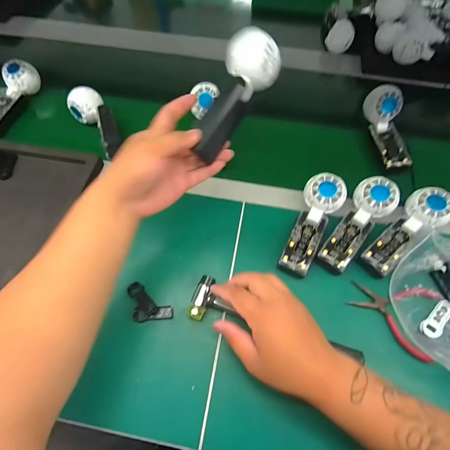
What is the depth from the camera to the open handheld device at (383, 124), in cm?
51.3
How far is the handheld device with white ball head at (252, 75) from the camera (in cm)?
35.3
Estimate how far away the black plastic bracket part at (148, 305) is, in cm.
39.2
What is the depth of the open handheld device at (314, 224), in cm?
42.6
